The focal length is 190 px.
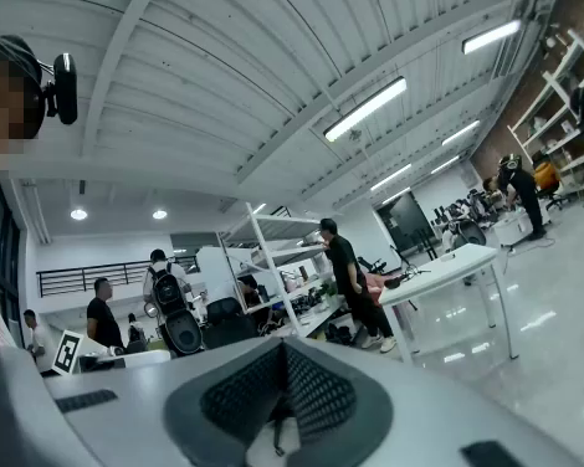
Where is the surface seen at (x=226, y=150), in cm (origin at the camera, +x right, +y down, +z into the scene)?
(-80.2, -103.9, 216.1)

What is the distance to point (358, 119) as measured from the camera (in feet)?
6.671

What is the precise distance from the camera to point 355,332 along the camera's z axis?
2.114m

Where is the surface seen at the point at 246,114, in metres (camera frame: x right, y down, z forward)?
(-0.477, -1.288, 1.813)

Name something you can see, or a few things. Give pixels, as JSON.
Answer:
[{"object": "table", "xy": [459, 267]}]

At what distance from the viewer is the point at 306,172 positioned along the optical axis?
136.59 inches

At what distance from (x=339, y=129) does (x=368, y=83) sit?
30.29 inches

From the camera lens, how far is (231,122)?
181.9cm

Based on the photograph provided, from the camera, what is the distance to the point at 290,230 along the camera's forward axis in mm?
2805

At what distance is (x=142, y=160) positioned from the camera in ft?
4.989

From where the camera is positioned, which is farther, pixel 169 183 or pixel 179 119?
pixel 169 183

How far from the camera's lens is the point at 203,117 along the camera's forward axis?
1596 millimetres

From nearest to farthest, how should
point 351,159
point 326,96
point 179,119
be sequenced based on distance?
point 179,119
point 326,96
point 351,159

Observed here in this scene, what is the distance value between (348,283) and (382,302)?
1.024m

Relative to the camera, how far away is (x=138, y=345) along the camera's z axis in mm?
2638

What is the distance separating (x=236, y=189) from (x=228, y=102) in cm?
128.2

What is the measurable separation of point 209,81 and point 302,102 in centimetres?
108.0

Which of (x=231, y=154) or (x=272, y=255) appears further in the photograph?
(x=231, y=154)
